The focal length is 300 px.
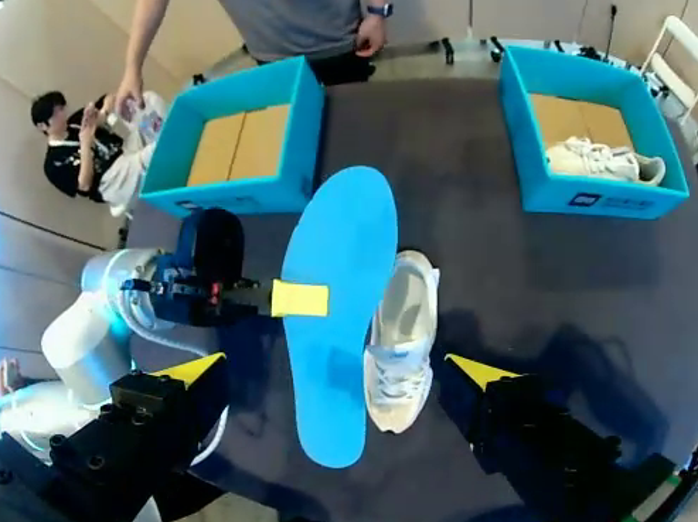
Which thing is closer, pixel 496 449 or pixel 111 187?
pixel 496 449

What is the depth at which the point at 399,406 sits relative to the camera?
0.397 metres

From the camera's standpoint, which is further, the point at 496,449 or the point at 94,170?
the point at 94,170

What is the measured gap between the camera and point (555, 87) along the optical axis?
459 mm

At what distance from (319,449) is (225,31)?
7.879 ft

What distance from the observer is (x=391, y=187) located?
54.5 cm

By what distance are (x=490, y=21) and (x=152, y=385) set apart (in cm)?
202.5

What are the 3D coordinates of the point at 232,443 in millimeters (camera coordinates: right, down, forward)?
(-240, 391, 512)

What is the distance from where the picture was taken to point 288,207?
1.823ft

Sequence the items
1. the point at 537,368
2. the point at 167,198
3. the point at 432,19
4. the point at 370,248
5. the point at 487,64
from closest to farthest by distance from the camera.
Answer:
1. the point at 370,248
2. the point at 537,368
3. the point at 167,198
4. the point at 432,19
5. the point at 487,64

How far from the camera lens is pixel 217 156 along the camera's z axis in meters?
0.668

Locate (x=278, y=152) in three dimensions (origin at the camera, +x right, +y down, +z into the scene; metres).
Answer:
(-0.157, -0.243, 0.621)

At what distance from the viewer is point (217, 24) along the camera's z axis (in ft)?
4.795

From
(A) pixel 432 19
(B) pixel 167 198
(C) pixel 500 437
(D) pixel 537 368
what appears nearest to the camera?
(C) pixel 500 437

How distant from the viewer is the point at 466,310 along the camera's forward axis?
0.470m

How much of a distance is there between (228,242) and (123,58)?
85.54 inches

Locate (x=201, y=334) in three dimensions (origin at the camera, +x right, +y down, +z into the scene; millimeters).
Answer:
(-318, 163, 580)

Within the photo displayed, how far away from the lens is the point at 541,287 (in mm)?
444

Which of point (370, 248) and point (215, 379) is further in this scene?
point (370, 248)

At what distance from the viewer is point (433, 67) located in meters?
1.484

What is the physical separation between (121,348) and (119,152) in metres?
1.536

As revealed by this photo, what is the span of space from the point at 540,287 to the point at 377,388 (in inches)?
12.81

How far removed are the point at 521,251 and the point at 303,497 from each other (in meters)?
0.628
